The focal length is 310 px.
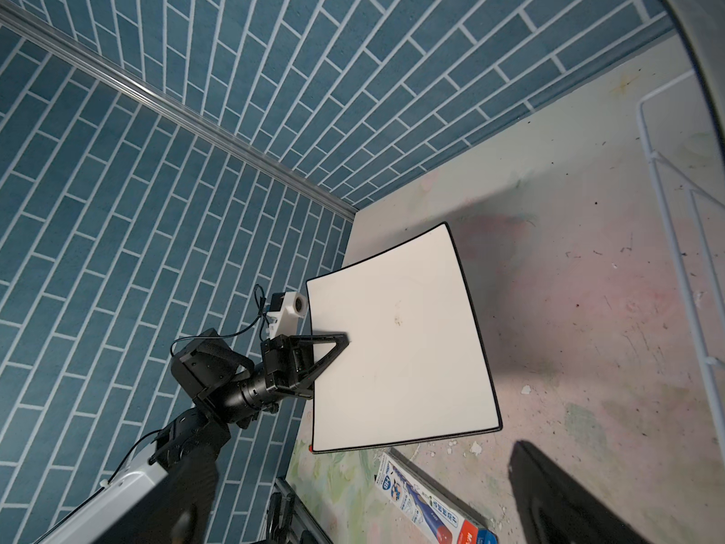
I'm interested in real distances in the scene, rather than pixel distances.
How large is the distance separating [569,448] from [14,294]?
0.906 m

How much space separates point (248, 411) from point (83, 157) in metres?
0.646

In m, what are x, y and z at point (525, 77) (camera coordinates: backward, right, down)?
(-0.491, 0.253, -0.282)

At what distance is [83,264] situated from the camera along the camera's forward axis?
2.038 ft

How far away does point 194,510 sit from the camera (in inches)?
3.18

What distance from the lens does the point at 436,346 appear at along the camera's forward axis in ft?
1.041

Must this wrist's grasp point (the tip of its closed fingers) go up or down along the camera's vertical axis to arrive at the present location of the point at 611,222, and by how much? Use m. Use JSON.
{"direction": "up", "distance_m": 0.107}

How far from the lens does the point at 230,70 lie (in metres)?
0.622

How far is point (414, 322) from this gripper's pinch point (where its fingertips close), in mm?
255

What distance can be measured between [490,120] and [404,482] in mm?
587

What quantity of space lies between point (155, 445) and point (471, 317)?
390mm

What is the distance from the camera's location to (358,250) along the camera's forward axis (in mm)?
848

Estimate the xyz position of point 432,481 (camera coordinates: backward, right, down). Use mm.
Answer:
(-412, 96, 270)

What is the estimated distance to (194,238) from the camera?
2.437 feet

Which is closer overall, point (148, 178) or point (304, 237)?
point (148, 178)

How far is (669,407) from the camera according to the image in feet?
0.852

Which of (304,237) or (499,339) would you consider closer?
(499,339)

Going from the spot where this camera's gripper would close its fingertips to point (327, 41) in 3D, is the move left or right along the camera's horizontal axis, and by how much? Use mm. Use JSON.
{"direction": "left", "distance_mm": 55}

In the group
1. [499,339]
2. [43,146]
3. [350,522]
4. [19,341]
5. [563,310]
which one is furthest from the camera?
[43,146]

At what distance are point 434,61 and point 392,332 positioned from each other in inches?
16.45

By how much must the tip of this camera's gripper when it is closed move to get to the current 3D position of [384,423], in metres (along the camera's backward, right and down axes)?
(-0.226, 0.026, 0.096)

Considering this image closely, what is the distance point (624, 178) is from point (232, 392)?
1.736ft

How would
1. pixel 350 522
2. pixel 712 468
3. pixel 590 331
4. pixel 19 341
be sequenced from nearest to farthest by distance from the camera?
pixel 712 468 → pixel 590 331 → pixel 350 522 → pixel 19 341

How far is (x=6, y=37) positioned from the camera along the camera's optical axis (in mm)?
611

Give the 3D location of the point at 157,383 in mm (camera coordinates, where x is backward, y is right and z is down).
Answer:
(-662, -455, 232)

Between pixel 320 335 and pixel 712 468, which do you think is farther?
pixel 320 335

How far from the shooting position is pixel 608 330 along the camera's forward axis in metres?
0.316
